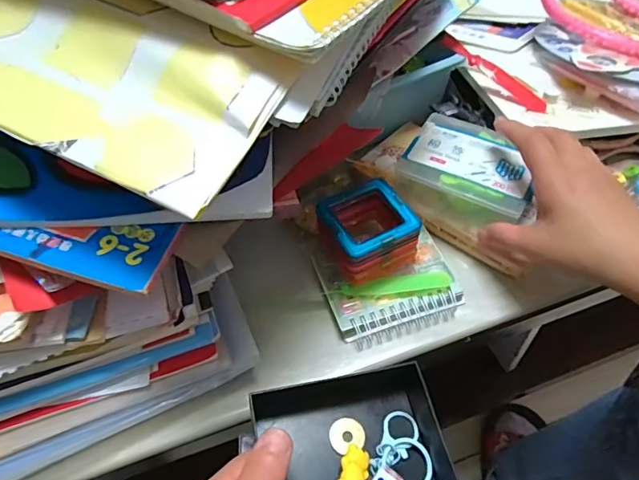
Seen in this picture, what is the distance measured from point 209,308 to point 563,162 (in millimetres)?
279

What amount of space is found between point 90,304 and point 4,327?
47 millimetres

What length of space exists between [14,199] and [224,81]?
14.3 cm

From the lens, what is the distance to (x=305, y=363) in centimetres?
36.6

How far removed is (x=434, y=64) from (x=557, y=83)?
12.7cm

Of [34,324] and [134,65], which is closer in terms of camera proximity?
[134,65]

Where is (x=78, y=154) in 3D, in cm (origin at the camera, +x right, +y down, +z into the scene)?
(-11.2, -4.0, 22.0)

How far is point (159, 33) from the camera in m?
0.248

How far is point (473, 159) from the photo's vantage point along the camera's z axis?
399mm

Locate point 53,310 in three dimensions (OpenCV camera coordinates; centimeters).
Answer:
(-16.4, 4.3, 29.2)

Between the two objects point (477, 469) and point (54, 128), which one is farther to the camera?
point (477, 469)

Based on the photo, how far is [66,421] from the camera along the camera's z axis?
0.319 m

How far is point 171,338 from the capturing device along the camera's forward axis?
32.8 cm

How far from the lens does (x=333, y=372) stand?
0.360 meters

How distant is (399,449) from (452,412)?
54.1 centimetres

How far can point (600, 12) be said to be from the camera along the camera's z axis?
1.622 feet

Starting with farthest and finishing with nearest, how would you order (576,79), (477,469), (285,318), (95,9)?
1. (477,469)
2. (576,79)
3. (285,318)
4. (95,9)

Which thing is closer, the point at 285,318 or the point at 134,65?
the point at 134,65

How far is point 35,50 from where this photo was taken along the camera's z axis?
248 millimetres

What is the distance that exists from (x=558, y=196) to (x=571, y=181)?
0.52 inches

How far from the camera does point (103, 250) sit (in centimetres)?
26.6

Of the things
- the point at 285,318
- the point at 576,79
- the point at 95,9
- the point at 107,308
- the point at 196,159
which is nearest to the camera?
the point at 196,159

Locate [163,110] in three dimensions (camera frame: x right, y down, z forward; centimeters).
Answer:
(-7.7, -6.4, 23.3)
